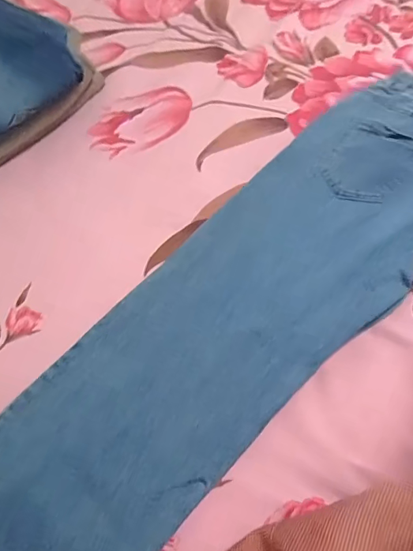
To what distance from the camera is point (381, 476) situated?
0.43 meters

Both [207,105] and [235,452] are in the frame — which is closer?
[235,452]

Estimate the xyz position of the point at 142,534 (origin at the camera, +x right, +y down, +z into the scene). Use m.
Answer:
(-0.062, 0.252, 0.391)

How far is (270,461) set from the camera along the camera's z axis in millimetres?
446

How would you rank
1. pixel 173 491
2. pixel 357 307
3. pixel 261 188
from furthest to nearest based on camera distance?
pixel 261 188, pixel 357 307, pixel 173 491

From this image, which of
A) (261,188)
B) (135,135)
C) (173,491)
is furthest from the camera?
(135,135)

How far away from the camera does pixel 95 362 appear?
475mm

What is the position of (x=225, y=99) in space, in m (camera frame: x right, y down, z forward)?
(0.031, -0.285, 0.709)

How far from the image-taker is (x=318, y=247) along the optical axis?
553mm

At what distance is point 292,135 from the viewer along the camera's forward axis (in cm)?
67.6

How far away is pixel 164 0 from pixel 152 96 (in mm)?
262

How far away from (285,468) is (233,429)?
0.07 metres

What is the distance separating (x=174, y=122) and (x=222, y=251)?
0.887 ft

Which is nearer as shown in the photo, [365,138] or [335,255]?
[335,255]

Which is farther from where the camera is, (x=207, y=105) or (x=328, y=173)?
(x=207, y=105)

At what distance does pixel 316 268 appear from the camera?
1.774 ft

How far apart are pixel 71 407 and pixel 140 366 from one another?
8.7cm

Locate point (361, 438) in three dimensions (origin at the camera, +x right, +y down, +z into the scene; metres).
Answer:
(0.171, 0.180, 0.452)

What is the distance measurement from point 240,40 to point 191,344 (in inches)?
22.95

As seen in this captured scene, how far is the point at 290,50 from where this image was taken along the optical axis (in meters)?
0.76

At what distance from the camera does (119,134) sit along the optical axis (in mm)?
681

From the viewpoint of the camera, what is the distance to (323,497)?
0.43 metres

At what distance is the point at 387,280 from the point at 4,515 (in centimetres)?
49.8
